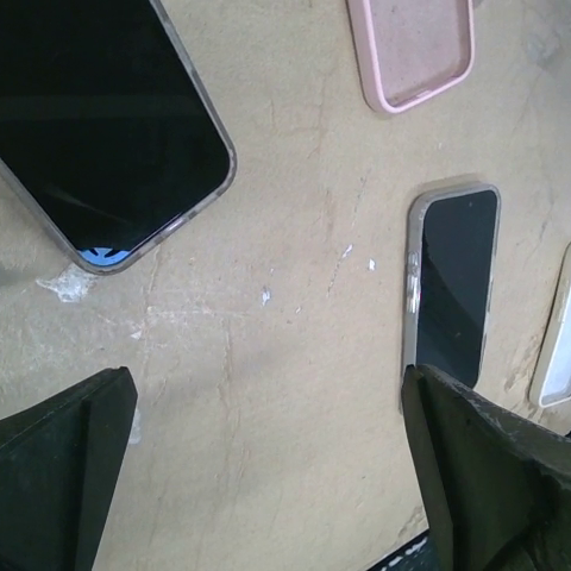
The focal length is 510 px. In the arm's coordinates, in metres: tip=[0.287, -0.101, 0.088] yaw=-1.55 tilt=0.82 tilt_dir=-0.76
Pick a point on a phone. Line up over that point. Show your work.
Phone: at (63, 77)
Going straight down, the gripper lands at: (158, 305)
Error right in the image ≈ -0.030 m
Error up in the image ≈ 0.085 m
Image right, in the arm's axes = (cos(yaw), sin(yaw)) = (cos(-1.55), sin(-1.55)) = (0.021, -1.000)
Image up, in the arm's axes = (-sin(yaw), cos(yaw)) = (1.000, 0.021)
Move = error right * image right + error up * image up = -0.030 * (0.021, -1.000) + 0.085 * (1.000, 0.021) = (0.084, 0.032) m
Target = tip + move = (0.287, -0.101) + (0.084, 0.032) = (0.371, -0.069) m
Length of the move = sqrt(0.084^2 + 0.032^2) = 0.090 m
Already lined up (within 0.02 m)? 0.090 >= 0.02, so no
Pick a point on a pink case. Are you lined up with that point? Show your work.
Pink case: at (413, 35)
Going straight down, the gripper lands at: (158, 305)
Error right in the image ≈ 0.139 m
Error up in the image ≈ 0.116 m
Image right, in the arm's axes = (cos(yaw), sin(yaw)) = (cos(-1.55), sin(-1.55)) = (0.021, -1.000)
Image up, in the arm's axes = (-sin(yaw), cos(yaw)) = (1.000, 0.021)
Move = error right * image right + error up * image up = 0.139 * (0.021, -1.000) + 0.116 * (1.000, 0.021) = (0.119, -0.137) m
Target = tip + move = (0.287, -0.101) + (0.119, -0.137) = (0.406, -0.238) m
Length of the move = sqrt(0.119^2 + (-0.137)^2) = 0.181 m
Lined up (within 0.02 m)? 0.181 >= 0.02, so no
